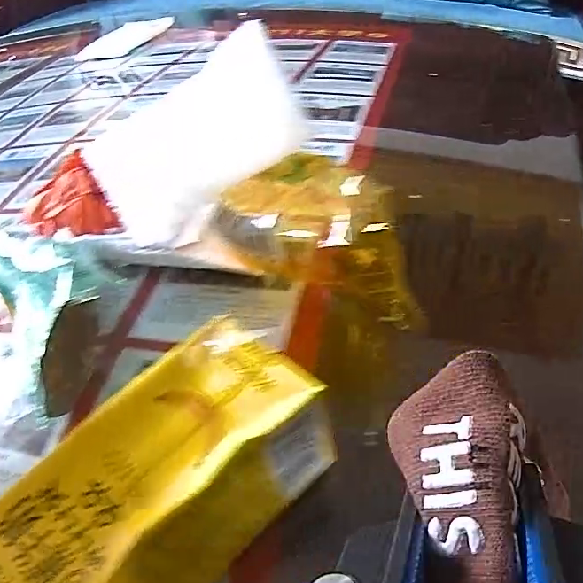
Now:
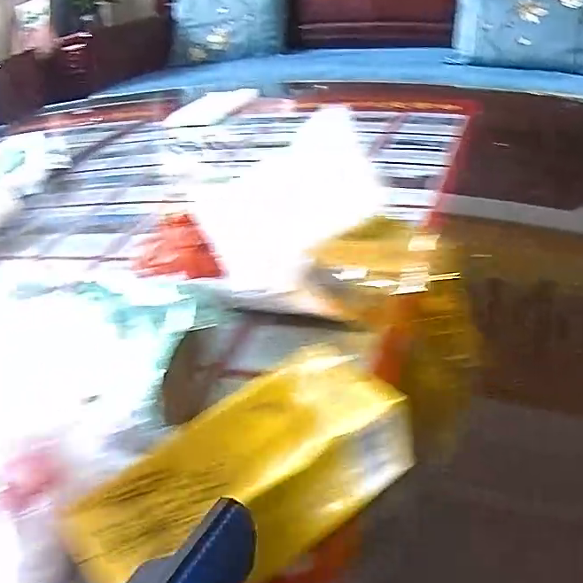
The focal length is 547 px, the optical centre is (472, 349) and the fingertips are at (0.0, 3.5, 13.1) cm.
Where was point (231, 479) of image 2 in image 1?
[130, 498]
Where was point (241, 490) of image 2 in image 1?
[142, 514]
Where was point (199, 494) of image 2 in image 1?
[96, 518]
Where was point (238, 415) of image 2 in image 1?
[136, 409]
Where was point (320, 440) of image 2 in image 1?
[228, 447]
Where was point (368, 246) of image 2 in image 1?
[284, 188]
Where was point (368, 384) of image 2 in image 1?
[284, 365]
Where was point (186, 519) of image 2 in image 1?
[83, 552]
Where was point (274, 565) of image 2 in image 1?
out of view
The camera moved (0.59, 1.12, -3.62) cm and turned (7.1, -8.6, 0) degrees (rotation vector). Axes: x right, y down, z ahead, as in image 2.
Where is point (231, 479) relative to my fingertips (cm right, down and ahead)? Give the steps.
Same point in image 1: (130, 498)
Lens distortion: too large to triangulate
Depth by eye ≈ 16.3 cm
Right of the camera ≈ -7.9 cm
Down from the camera ≈ 4.2 cm
From the fingertips = (right, down, depth) − fingertips = (-7.9, 4.2, 16.3) − (0.0, 3.5, 13.1) = (-7.9, 0.7, 3.2) cm
If I closed now, would that point be between the fingertips? no
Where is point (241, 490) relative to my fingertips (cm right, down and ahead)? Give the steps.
Same point in image 1: (142, 514)
Lens distortion: too large to triangulate
Depth by eye ≈ 16.1 cm
Right of the camera ≈ -7.5 cm
Down from the camera ≈ 4.5 cm
From the fingertips = (right, down, depth) − fingertips = (-7.5, 4.5, 16.1) − (0.0, 3.5, 13.1) = (-7.5, 1.0, 3.0) cm
If I closed now, would that point be between the fingertips? no
